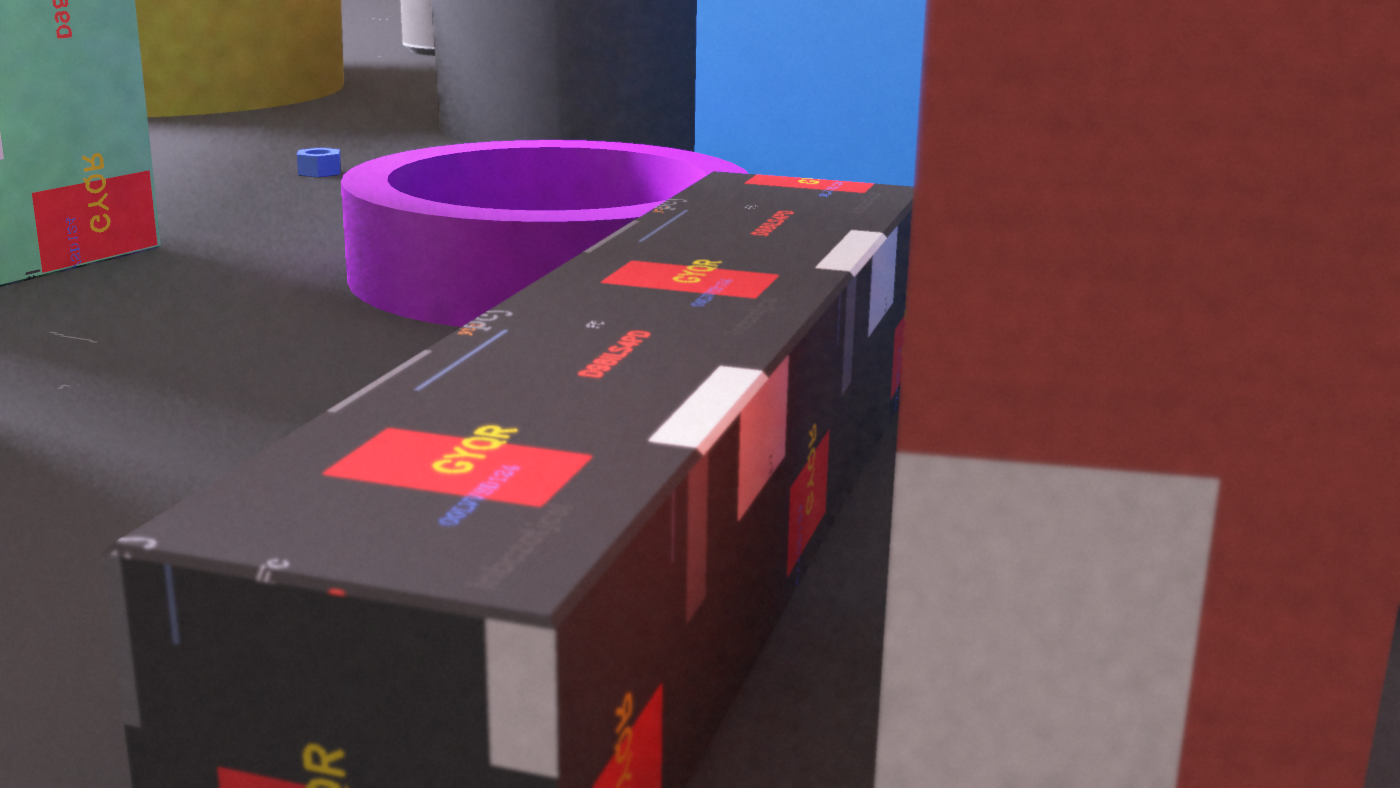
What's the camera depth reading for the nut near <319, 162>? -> 46.9 cm
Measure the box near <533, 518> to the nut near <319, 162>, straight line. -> 35.8 cm
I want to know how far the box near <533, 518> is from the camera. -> 13.6 cm
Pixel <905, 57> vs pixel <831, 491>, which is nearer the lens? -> pixel <831, 491>
